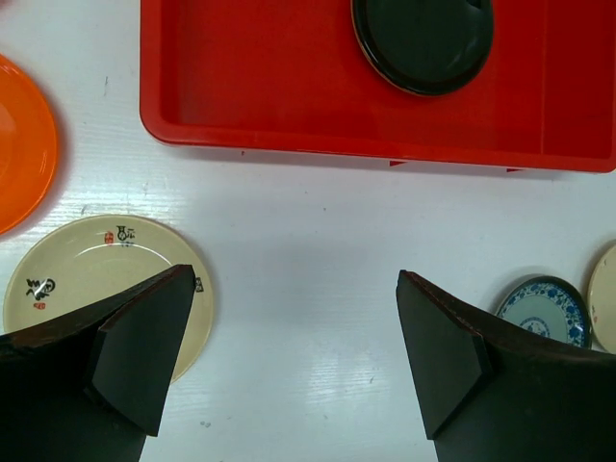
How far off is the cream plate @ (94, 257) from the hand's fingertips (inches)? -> 8.8 inches.
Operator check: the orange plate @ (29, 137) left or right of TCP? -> Left.
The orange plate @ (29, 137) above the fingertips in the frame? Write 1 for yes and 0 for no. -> 1.
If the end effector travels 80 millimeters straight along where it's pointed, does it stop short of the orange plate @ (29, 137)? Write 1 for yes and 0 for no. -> 1
